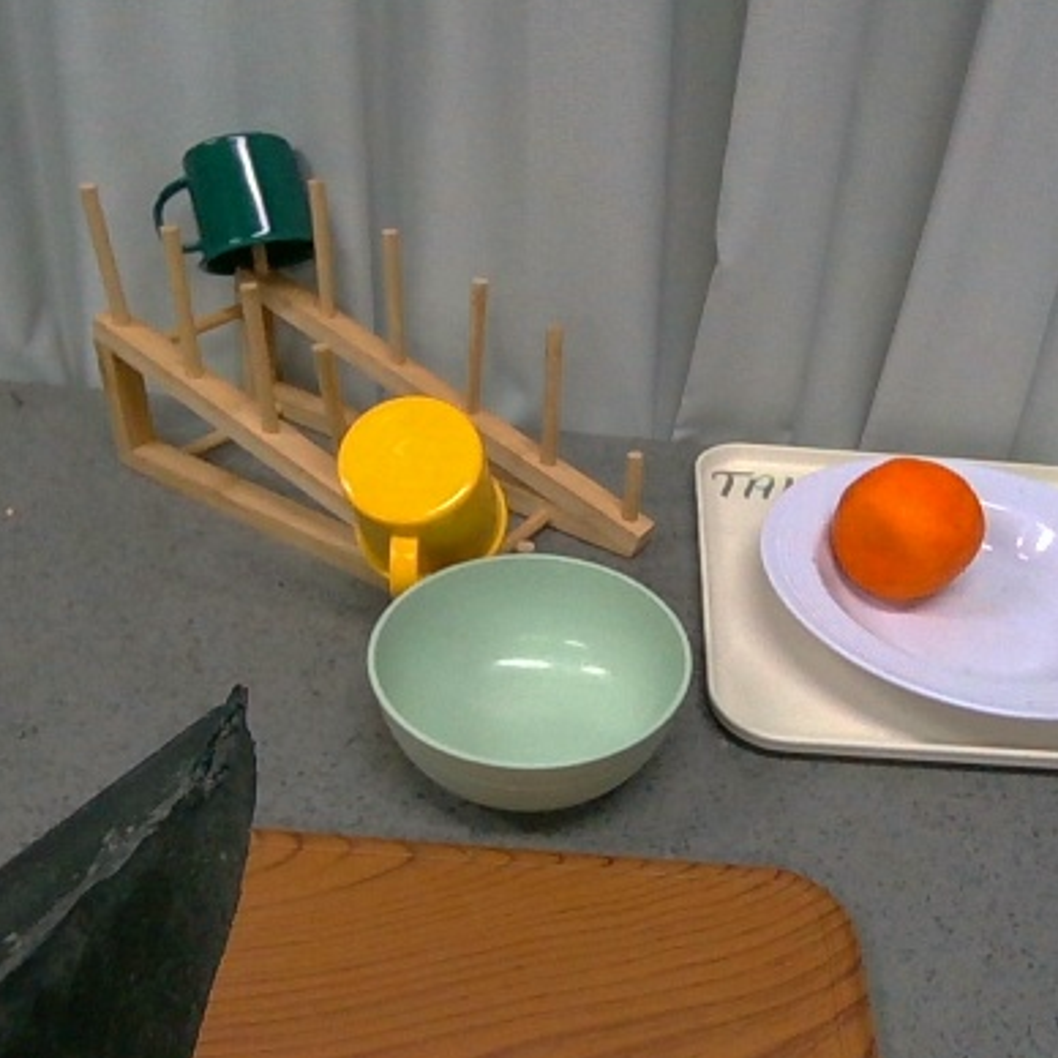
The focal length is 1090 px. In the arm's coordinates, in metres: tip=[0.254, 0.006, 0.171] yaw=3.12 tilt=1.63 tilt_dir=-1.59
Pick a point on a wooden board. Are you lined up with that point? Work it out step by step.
Wooden board: pixel (432, 1010)
Going straight down, the gripper lands: below the image
Error right in the image ≈ -0.060 m
Error up in the image ≈ 0.179 m
Image right, in the arm's axes = (cos(yaw), sin(yaw)) = (cos(3.12), sin(3.12)) = (-1.000, 0.022)
Image up, in the arm's axes = (-sin(yaw), cos(yaw)) = (-0.022, -1.000)
Move = error right * image right + error up * image up = -0.060 * (-1.000, 0.022) + 0.179 * (-0.022, -1.000) = (0.056, -0.180) m
Target = tip + move = (0.254, 0.006) + (0.056, -0.180) = (0.310, -0.174) m
Length of the move = sqrt(0.056^2 + (-0.180)^2) = 0.189 m
Lined up (within 0.02 m)? 0.189 >= 0.02, so no
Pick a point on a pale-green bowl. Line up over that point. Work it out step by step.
Pale-green bowl: pixel (530, 674)
Going straight down, the gripper lands: below the image
Error right in the image ≈ -0.036 m
Error up in the image ≈ 0.356 m
Image right, in the arm's axes = (cos(yaw), sin(yaw)) = (cos(3.12), sin(3.12)) = (-1.000, 0.022)
Image up, in the arm's axes = (-sin(yaw), cos(yaw)) = (-0.022, -1.000)
Move = error right * image right + error up * image up = -0.036 * (-1.000, 0.022) + 0.356 * (-0.022, -1.000) = (0.028, -0.357) m
Target = tip + move = (0.254, 0.006) + (0.028, -0.357) = (0.282, -0.351) m
Length of the move = sqrt(0.028^2 + (-0.357)^2) = 0.358 m
Already lined up (within 0.02 m)? 0.358 >= 0.02, so no
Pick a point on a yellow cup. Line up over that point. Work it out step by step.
Yellow cup: pixel (415, 475)
Going straight down, the gripper lands: below the image
Error right in the image ≈ -0.089 m
Error up in the image ≈ 0.378 m
Image right, in the arm's axes = (cos(yaw), sin(yaw)) = (cos(3.12), sin(3.12)) = (-1.000, 0.022)
Image up, in the arm's axes = (-sin(yaw), cos(yaw)) = (-0.022, -1.000)
Move = error right * image right + error up * image up = -0.089 * (-1.000, 0.022) + 0.378 * (-0.022, -1.000) = (0.081, -0.380) m
Target = tip + move = (0.254, 0.006) + (0.081, -0.380) = (0.335, -0.374) m
Length of the move = sqrt(0.081^2 + (-0.380)^2) = 0.389 m
Already lined up (within 0.02 m)? 0.389 >= 0.02, so no
